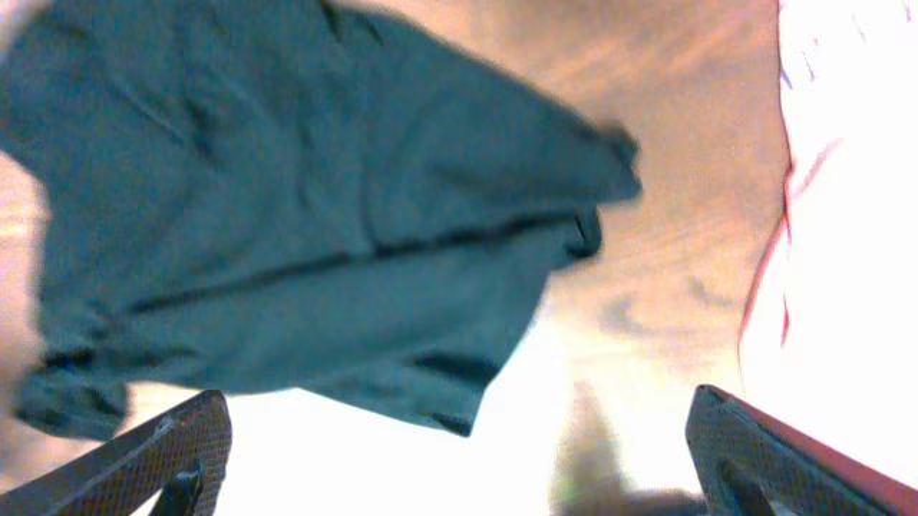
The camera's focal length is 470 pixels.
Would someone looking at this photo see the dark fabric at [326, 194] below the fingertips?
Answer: No.
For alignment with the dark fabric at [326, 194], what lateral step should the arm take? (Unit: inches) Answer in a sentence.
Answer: The left-right offset of the dark fabric at [326, 194] with respect to the end effector is 4.6in to the left.
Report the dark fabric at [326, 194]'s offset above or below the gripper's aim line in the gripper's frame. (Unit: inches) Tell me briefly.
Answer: Go 2.0in down.
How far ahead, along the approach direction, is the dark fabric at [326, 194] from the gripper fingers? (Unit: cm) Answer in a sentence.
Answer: Ignoring sideways offset, the dark fabric at [326, 194] is ahead of the fingertips along the gripper's pointing direction by 33.0cm.
